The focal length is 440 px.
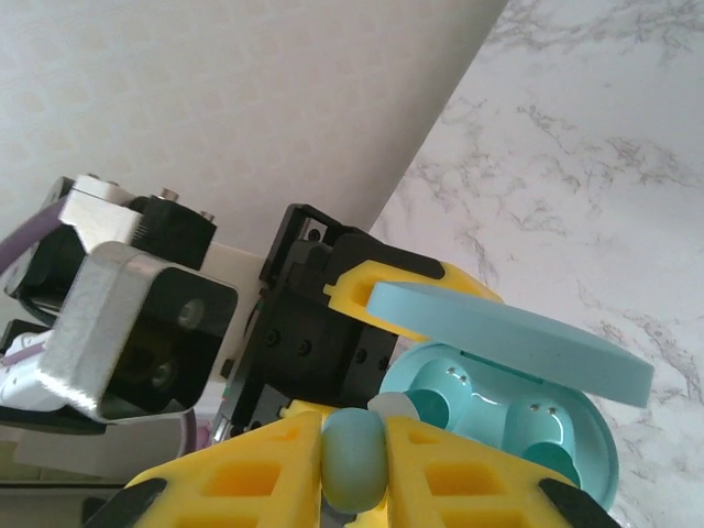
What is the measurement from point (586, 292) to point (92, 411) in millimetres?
426

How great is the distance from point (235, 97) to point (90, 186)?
527 mm

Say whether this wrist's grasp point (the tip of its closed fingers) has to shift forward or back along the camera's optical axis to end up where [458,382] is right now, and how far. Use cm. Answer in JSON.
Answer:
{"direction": "forward", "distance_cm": 2.1}

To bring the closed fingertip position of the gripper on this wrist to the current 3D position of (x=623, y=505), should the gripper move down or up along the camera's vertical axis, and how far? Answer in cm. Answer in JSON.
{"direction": "down", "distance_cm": 15.5}

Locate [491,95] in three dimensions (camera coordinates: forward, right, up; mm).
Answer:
(599, 193, 239)

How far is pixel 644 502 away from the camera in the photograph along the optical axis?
334 millimetres

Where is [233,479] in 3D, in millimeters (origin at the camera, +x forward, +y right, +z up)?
(71, -20, -35)

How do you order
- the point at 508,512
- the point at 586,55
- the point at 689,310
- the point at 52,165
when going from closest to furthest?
the point at 508,512 → the point at 689,310 → the point at 586,55 → the point at 52,165

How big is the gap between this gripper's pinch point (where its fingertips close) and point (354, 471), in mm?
13

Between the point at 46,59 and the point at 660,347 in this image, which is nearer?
the point at 660,347

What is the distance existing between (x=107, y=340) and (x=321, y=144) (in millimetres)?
628

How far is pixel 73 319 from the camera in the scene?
0.347 ft

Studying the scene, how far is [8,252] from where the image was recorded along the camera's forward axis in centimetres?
13.8

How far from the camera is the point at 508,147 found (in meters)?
0.548

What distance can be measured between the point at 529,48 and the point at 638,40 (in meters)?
0.143

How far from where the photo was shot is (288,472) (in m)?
0.066

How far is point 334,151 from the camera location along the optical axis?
0.707 metres

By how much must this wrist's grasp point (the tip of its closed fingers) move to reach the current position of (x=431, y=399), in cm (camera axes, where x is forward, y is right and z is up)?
(2.5, 2.1, -0.1)

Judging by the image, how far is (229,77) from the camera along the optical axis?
0.587m

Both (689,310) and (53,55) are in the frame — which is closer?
(689,310)

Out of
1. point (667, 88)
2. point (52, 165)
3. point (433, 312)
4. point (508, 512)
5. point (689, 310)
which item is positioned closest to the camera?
point (508, 512)

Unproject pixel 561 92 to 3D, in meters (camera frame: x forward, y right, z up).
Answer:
(0.507, 0.246, 0.205)

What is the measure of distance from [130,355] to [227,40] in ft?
1.866

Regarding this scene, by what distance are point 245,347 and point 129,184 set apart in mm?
541

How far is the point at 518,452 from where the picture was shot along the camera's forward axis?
10.3 cm

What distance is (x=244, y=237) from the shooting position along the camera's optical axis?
718mm

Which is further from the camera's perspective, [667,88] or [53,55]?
[53,55]
